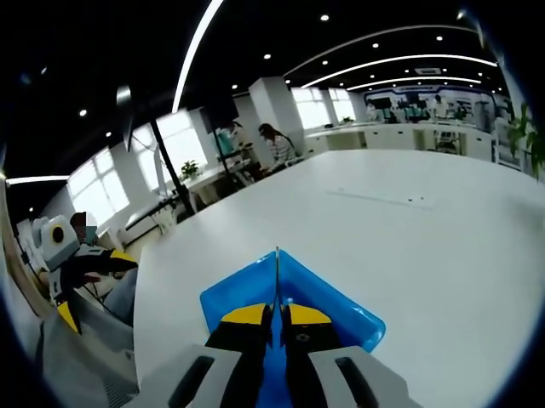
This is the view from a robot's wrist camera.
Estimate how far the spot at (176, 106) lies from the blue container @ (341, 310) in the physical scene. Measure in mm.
4571
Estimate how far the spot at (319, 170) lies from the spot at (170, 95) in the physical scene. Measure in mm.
3957
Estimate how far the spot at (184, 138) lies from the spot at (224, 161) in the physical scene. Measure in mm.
2812
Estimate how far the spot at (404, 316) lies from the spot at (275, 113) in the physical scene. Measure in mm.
4211
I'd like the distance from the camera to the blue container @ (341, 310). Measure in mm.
141
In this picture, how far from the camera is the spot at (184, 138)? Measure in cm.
365.3
